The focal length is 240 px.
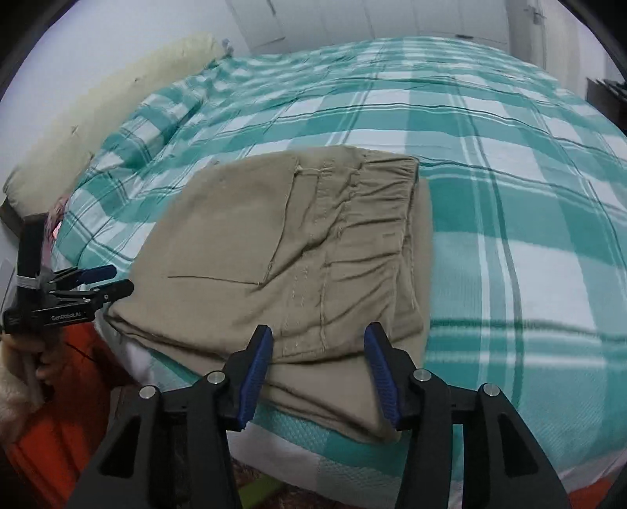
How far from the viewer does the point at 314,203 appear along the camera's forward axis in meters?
0.17

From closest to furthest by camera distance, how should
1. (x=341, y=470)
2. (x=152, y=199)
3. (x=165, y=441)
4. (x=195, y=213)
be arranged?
(x=165, y=441) < (x=341, y=470) < (x=195, y=213) < (x=152, y=199)

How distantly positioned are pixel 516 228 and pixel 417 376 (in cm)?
16.3

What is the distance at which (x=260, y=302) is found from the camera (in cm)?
14.2

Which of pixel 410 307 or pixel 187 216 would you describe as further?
pixel 187 216

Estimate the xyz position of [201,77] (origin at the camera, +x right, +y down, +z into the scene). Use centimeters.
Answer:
(-54.7, -90.6, 76.9)

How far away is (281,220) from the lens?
0.17m

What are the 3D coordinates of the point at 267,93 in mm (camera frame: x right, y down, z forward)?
(-145, -518, 565)

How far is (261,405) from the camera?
0.390ft

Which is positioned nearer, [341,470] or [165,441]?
[165,441]

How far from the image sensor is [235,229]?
0.611 feet

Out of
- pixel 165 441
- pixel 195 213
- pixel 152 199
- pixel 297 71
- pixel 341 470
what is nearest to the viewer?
pixel 165 441

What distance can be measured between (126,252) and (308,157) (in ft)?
1.09

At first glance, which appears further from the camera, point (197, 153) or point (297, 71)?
point (297, 71)

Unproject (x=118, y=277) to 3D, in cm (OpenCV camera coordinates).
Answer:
(-29.1, 1.2, 26.5)

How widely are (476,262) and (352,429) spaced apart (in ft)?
0.43

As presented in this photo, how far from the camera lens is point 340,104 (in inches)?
14.09

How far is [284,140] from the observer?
33.6 cm

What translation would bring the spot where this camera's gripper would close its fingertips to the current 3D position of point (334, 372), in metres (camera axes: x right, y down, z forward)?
(0.008, 0.016, -0.015)

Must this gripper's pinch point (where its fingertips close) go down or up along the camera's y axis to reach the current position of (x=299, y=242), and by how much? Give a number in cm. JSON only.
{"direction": "up", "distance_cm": 5.4}

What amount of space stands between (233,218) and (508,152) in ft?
1.03

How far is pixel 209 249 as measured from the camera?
0.18 metres

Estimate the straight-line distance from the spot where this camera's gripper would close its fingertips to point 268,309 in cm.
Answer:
3.3

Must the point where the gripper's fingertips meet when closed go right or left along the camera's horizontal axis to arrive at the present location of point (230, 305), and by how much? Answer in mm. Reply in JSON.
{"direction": "left", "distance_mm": 56}

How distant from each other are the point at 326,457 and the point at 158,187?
0.57 m

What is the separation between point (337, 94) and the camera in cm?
38.7

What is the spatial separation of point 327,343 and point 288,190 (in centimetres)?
12.4
